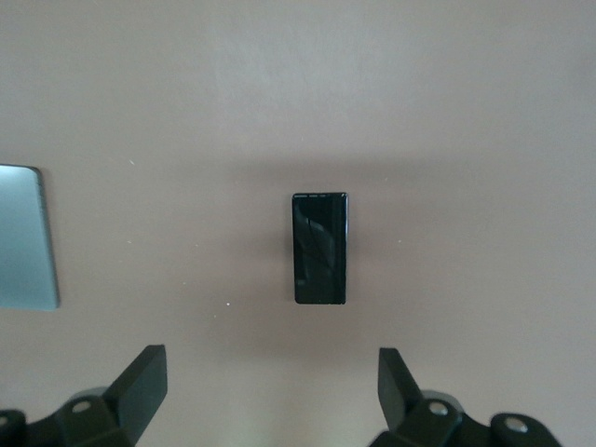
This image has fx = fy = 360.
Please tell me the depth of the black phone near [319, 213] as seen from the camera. 466 millimetres or so.
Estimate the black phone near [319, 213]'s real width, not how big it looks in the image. My estimate is 69 millimetres.
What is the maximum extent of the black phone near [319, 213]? Probably 155 millimetres.
